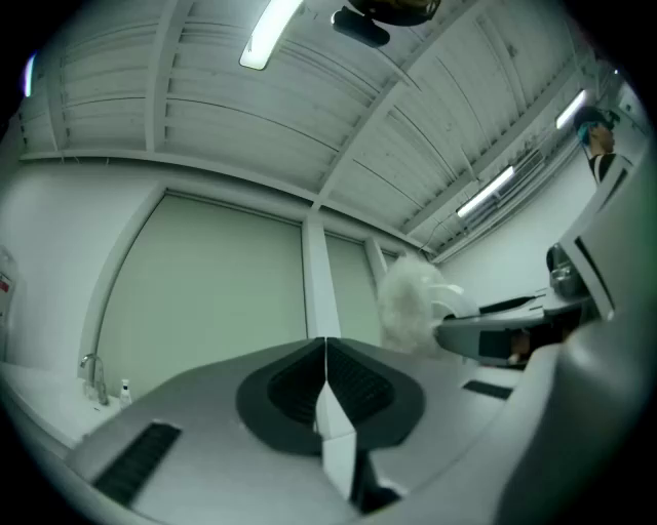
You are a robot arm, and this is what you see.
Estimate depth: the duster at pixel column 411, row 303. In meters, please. 0.146
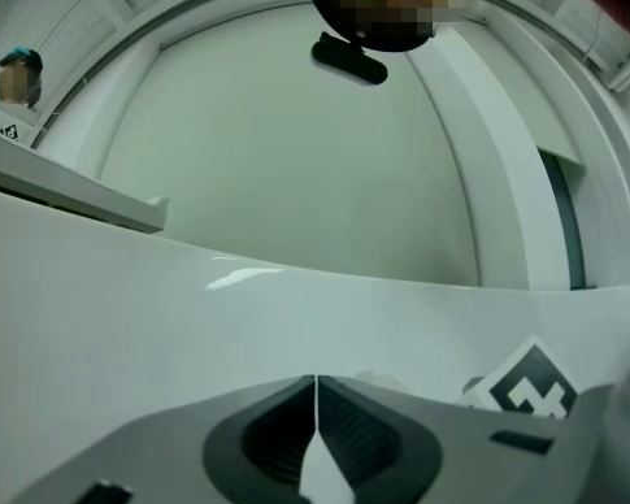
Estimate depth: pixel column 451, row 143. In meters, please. 0.539
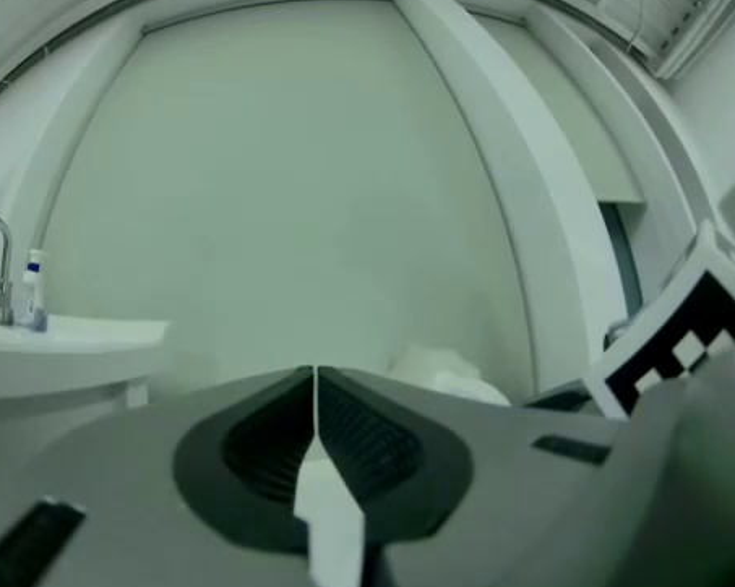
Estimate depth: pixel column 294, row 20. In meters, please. 0.589
